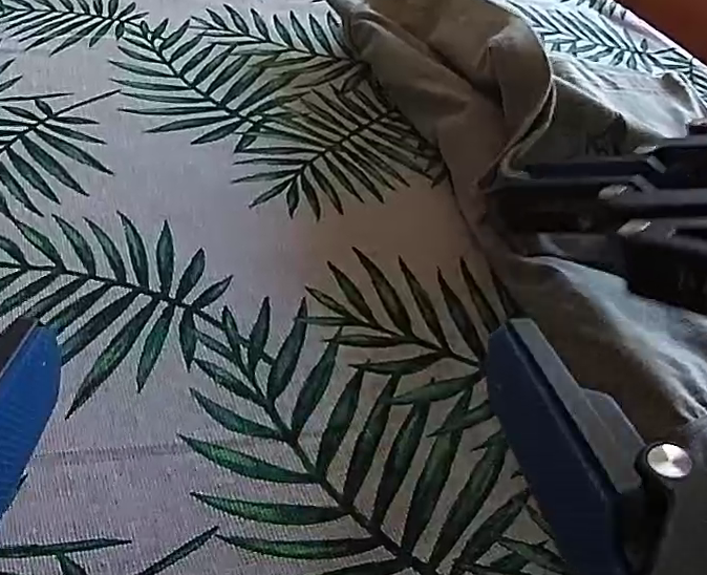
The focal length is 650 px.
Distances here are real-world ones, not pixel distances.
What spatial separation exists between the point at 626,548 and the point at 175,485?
11.7 centimetres

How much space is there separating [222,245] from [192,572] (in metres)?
0.111

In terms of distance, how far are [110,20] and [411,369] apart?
0.247 metres

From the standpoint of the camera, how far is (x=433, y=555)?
6.15 inches

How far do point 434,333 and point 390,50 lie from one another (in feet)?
0.479

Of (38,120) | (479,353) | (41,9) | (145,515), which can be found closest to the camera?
(145,515)

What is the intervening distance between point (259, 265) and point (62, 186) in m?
0.080

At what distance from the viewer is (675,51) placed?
0.404 m

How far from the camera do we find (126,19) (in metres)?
0.310

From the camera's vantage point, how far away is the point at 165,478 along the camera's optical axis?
15.6 centimetres

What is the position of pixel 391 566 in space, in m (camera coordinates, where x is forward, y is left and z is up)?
(0.153, -0.011, -0.070)

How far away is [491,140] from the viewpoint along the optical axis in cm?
24.2

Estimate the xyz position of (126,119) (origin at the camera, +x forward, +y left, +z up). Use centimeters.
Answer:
(25.1, 9.4, 6.8)

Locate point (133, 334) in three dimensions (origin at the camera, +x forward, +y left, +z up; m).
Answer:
(0.183, 0.063, -0.015)

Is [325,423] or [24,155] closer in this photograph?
[325,423]

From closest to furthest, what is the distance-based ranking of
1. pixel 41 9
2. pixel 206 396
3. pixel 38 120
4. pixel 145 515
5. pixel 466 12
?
pixel 145 515, pixel 206 396, pixel 38 120, pixel 466 12, pixel 41 9

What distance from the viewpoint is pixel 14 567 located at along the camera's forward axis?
0.427ft

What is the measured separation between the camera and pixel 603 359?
18.6 cm

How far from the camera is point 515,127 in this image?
0.231 m

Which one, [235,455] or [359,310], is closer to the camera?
[235,455]

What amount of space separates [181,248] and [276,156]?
0.206ft

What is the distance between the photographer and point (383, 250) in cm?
22.7

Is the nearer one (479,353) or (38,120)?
(479,353)
